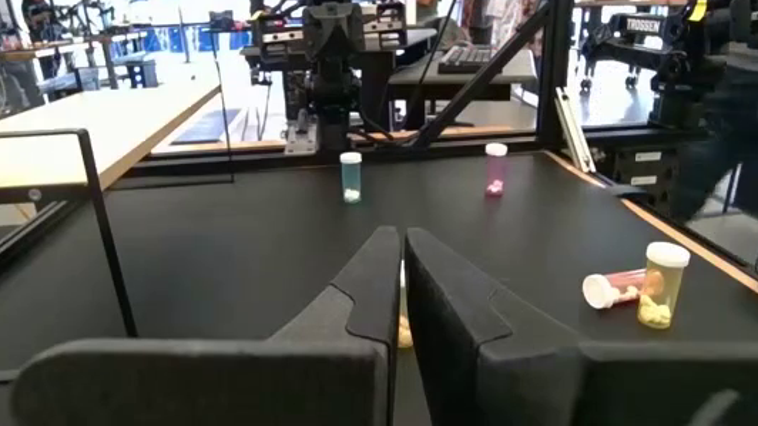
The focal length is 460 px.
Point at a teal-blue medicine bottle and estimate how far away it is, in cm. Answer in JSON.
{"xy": [352, 160], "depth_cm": 59.3}
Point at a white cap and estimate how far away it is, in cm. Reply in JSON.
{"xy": [666, 254], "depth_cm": 33.8}
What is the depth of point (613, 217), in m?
0.532
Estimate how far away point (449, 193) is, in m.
0.624
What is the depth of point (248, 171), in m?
0.744
